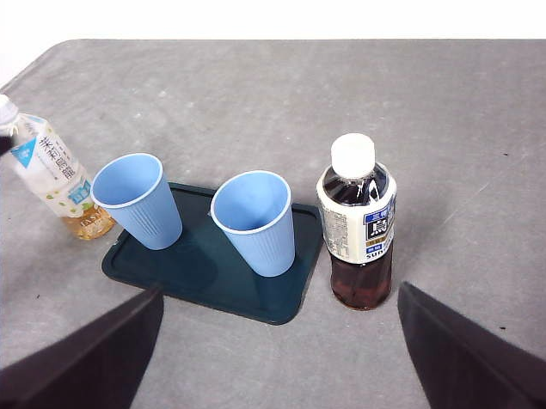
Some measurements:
Can you tell me whether the surface at <272, 385> or the surface at <483, 209> is closer to the camera?
the surface at <272, 385>
What depth does the camera see the dark bottle near <359, 231> at, in meters?
0.301 m
I need to know: is the surface at <524, 49> over 1 m from the camera?
nope
